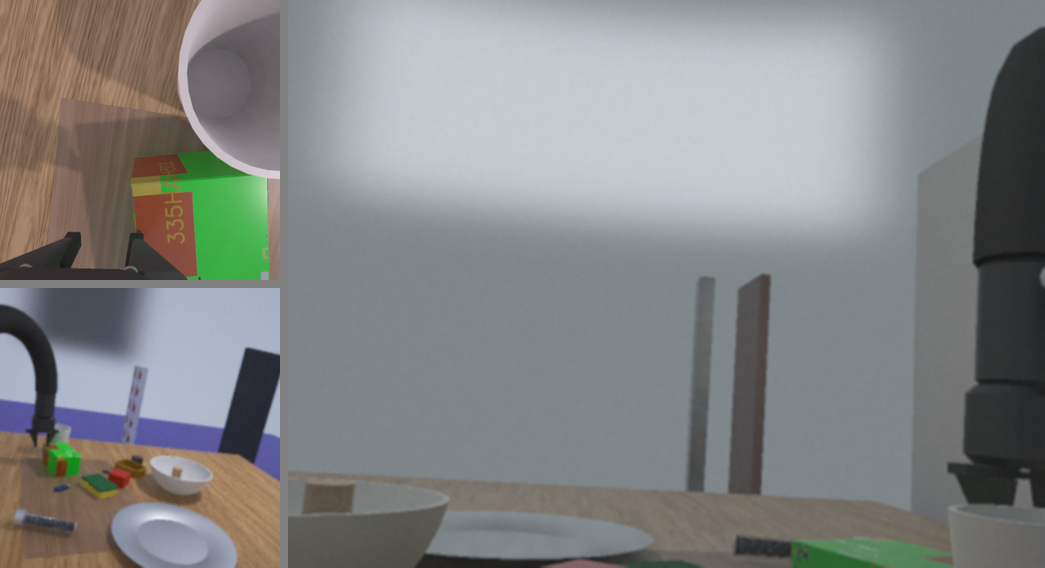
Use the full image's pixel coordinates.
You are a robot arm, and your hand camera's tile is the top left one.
fingertip-to-cup at (260,84) distance: 13.3 centimeters.
